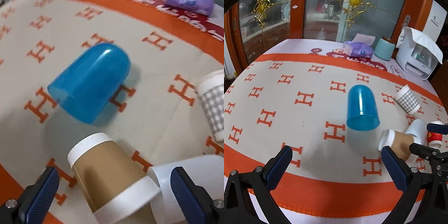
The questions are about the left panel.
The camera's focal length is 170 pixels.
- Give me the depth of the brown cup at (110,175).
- 5.5 inches
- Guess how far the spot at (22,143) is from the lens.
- 8.5 inches
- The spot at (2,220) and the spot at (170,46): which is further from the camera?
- the spot at (170,46)
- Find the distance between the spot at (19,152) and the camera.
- 8.3 inches
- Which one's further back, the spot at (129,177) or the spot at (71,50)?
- the spot at (71,50)
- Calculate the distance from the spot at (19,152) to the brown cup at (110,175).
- 5.7 inches
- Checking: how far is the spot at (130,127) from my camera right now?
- 9.0 inches
